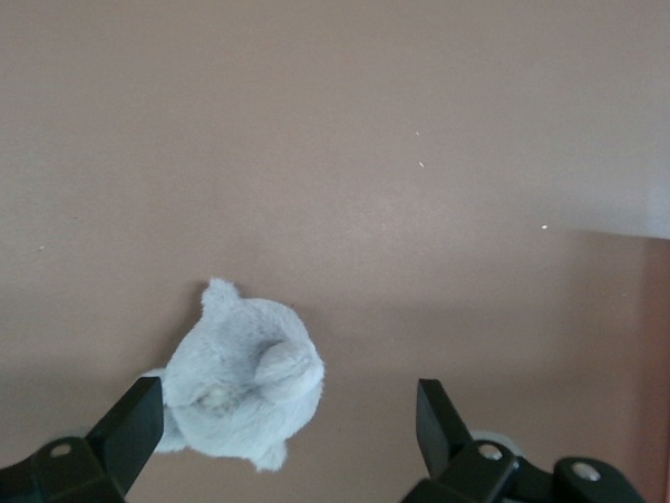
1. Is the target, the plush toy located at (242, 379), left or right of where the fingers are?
Left.
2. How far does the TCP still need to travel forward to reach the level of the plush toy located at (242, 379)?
About 60 millimetres.
